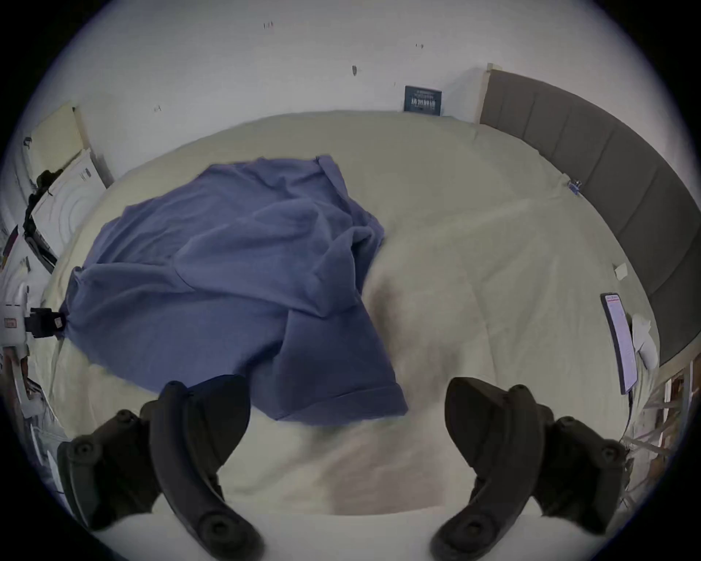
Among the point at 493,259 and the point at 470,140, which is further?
the point at 470,140

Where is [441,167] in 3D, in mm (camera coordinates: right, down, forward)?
(138, -172, 267)

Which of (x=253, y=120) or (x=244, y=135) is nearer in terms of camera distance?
(x=244, y=135)

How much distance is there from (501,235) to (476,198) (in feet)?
0.216

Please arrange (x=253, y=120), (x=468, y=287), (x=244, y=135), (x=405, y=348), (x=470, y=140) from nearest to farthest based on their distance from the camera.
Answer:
(x=405, y=348) → (x=468, y=287) → (x=470, y=140) → (x=244, y=135) → (x=253, y=120)

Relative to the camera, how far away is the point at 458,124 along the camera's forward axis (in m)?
0.475

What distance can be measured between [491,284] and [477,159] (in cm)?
29.9

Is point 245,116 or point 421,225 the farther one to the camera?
point 245,116

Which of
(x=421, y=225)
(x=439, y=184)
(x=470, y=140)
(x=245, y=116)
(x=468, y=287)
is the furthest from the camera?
(x=245, y=116)

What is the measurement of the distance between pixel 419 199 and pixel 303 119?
0.512 metres

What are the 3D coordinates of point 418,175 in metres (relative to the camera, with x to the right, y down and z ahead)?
(0.092, -0.143, 0.248)

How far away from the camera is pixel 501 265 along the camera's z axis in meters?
0.168

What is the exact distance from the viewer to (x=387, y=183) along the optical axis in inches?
9.26

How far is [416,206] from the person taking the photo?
8.26 inches

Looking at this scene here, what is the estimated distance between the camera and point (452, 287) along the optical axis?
0.514 feet

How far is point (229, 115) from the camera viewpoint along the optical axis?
639 millimetres

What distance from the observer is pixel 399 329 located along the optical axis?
142 millimetres

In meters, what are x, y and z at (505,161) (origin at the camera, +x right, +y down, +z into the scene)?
(0.328, -0.252, 0.309)

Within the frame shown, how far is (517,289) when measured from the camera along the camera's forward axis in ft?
0.504

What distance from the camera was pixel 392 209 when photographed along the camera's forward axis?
206 mm

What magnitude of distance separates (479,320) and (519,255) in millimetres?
106

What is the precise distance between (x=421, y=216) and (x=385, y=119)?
45.5 centimetres

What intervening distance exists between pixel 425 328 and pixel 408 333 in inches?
0.52
